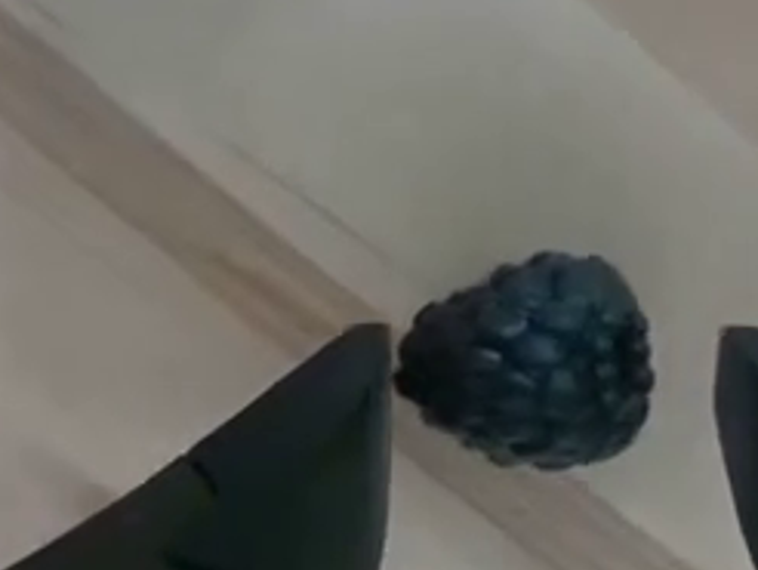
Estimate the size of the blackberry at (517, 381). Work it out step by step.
True size ≈ 2.9 cm
Endpoints: (433, 425), (646, 314)
Size in pixels = sqrt((646 - 433)^2 + (425 - 314)^2) = 240 px
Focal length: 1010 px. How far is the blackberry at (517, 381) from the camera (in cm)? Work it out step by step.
Distance = focal length * true size / size in pixels = 1010 * 2.9 / 240 = 12.2 cm
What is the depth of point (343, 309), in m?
0.134
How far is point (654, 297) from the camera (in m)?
0.130
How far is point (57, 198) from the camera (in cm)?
13.3
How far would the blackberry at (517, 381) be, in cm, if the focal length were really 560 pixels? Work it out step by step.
Distance = focal length * true size / size in pixels = 560 * 2.9 / 240 = 6.8 cm
